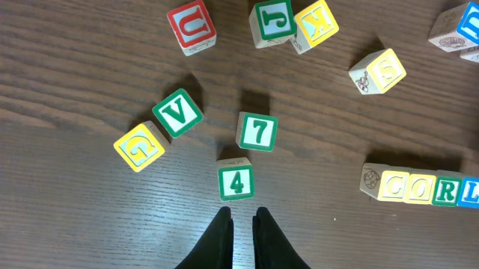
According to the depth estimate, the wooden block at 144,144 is 19.5 centimeters from the camera.
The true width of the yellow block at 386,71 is 3.0 centimeters.
